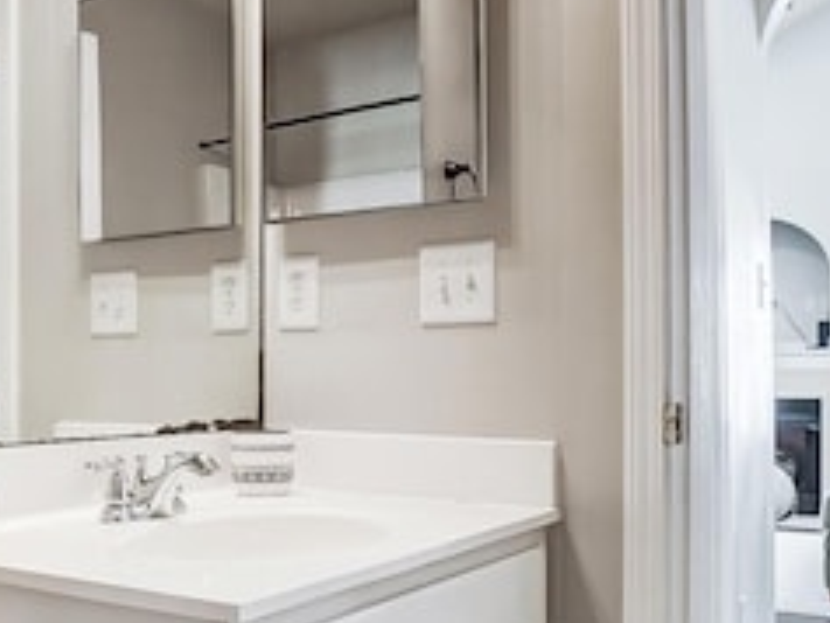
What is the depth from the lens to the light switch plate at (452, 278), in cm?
165.6
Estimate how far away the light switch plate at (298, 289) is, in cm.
186.0
